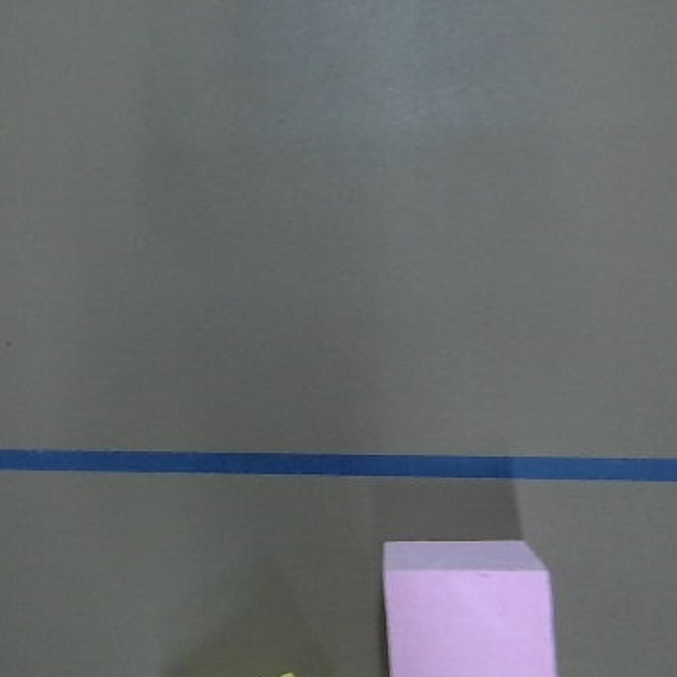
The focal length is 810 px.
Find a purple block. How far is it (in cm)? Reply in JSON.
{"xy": [471, 654], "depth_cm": 31.1}
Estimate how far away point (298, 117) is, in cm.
39.3
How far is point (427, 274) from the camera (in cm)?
38.2
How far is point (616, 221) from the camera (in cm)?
37.5
